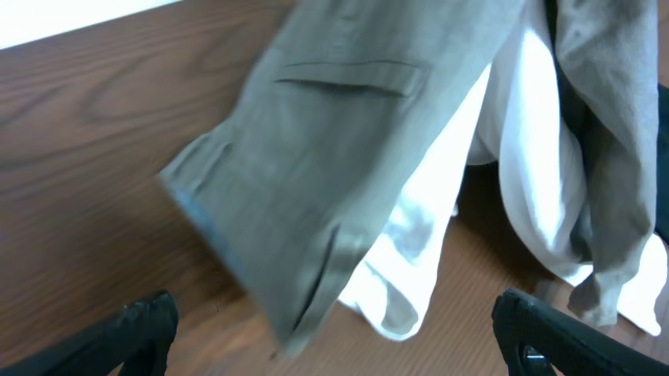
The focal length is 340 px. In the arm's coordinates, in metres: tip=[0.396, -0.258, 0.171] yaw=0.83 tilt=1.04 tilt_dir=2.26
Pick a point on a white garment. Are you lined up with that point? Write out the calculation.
White garment: pixel (377, 296)
Where the gripper would land if it went straight down: (273, 364)
Error right in the image: about 0.073 m
Error up in the image: about 0.048 m
Image right, in the arm's axes = (cos(yaw), sin(yaw)) = (cos(0.83), sin(0.83)) = (0.675, 0.738)
Image up, in the arm's axes = (-sin(yaw), cos(yaw)) = (-0.738, 0.675)
Move = error right * image right + error up * image up = 0.073 * (0.675, 0.738) + 0.048 * (-0.738, 0.675) = (0.014, 0.086) m
Goal = tip + move = (0.396, -0.258) + (0.014, 0.086) = (0.410, -0.172) m
Length of the move = sqrt(0.014^2 + 0.086^2) = 0.087 m
Lined up (within 0.02 m)? 0.087 >= 0.02, so no
